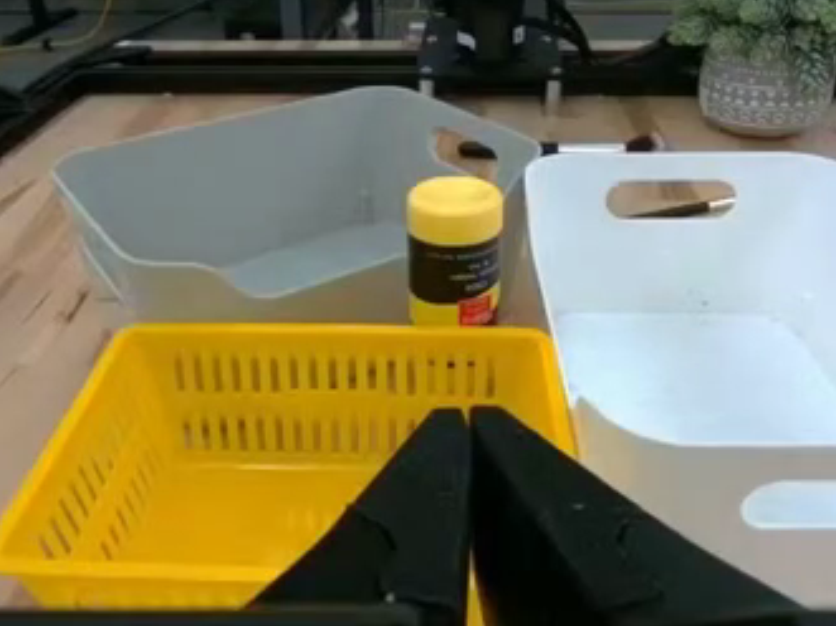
Need the yellow bottle's length.
(A) 84 mm
(B) 52 mm
(C) 32 mm
B
Looking at this photo, what's the depth of the yellow bottle?
(A) 282 mm
(B) 136 mm
A
Give me the width of the yellow bottle, please.
(A) 31 mm
(B) 16 mm
(C) 60 mm
(D) 116 mm
A
